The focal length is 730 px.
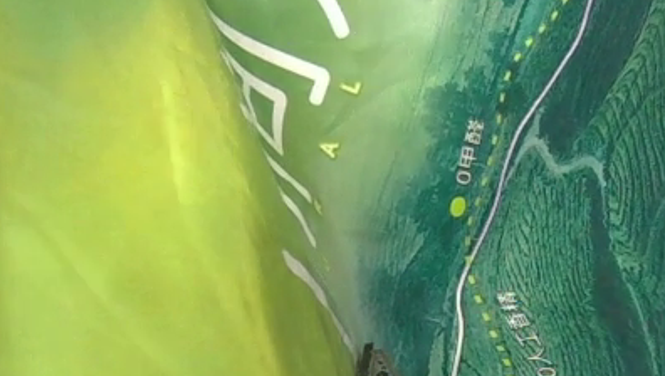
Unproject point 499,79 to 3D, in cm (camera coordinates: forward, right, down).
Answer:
(16.5, 3.8, -2.4)

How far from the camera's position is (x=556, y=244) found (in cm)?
17.4

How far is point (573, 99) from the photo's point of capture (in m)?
0.18

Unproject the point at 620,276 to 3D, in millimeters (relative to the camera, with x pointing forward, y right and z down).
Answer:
(175, 71, 22)

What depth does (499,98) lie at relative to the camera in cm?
16.5

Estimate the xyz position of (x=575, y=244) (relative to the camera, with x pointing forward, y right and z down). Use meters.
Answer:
(0.175, 0.060, 0.014)

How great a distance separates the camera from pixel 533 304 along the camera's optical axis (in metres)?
0.17

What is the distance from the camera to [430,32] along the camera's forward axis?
0.519 feet

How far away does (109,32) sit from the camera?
5.30 inches

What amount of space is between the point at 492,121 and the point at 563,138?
2.2cm

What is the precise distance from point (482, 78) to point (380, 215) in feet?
0.13

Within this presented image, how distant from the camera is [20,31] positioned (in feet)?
0.45

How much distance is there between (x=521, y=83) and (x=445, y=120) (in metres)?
0.02

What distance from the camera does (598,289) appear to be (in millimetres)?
174

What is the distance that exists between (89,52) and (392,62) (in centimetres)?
6.0

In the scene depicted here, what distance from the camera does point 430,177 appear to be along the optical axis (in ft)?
0.53
